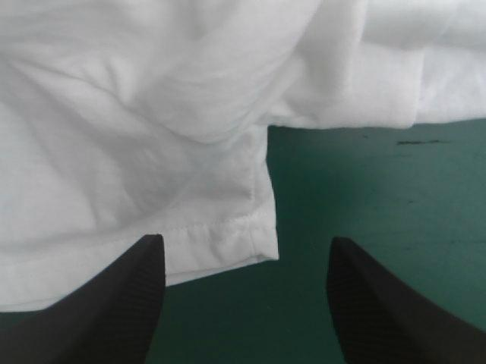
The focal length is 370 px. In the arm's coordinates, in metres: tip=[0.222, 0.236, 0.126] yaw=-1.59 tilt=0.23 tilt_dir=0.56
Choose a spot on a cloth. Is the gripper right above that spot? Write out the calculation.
Cloth: at (92, 83)
Spot straight below the gripper: (256, 225)
Error right in the image ≈ -0.067 m
Error up in the image ≈ 0.058 m
Image right, in the arm's axes = (cos(yaw), sin(yaw)) = (cos(-1.59), sin(-1.59)) = (-0.019, -1.000)
Image up, in the arm's axes = (-sin(yaw), cos(yaw)) = (1.000, -0.019)
Move = error right × image right + error up × image up = -0.067 × (-0.019, -1.000) + 0.058 × (1.000, -0.019) = (0.059, 0.066) m
Goal = tip + move = (0.222, 0.236) + (0.059, 0.066) = (0.281, 0.302) m
Distance to move = √(0.059² + 0.066²) = 0.089 m
Lined up (within 0.02 m)? 0.089 ≥ 0.02, so no
